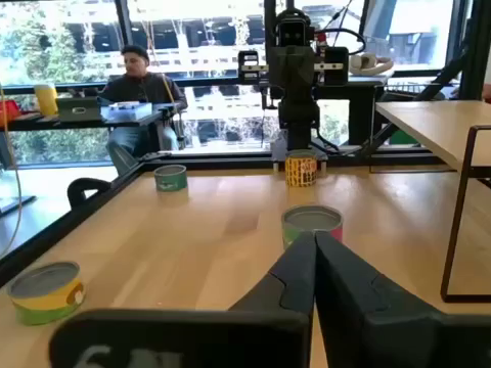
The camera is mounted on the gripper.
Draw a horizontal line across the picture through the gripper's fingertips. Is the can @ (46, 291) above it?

no

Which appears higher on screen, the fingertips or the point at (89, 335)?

the fingertips

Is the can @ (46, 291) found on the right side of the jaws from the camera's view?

no

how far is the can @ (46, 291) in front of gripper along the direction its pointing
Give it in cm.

~17.6 cm

